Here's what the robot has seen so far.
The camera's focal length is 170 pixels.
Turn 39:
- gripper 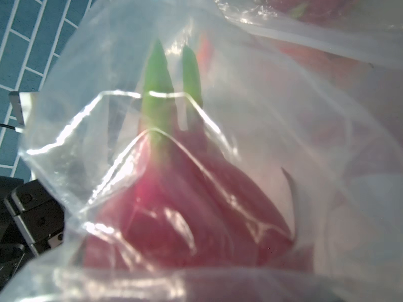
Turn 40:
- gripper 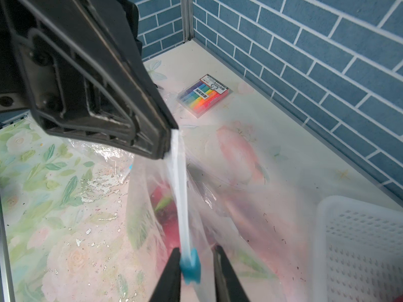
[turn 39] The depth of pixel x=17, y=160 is 464 mm.
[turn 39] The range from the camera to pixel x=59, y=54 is 474 mm.
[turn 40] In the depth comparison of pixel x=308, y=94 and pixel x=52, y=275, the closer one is pixel x=52, y=275.
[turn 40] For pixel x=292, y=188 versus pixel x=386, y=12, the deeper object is pixel x=292, y=188.
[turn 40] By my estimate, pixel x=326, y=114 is 449 mm from the camera.
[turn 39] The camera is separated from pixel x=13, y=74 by 419 mm.
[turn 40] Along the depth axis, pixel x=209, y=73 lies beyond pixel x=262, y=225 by 239 mm.
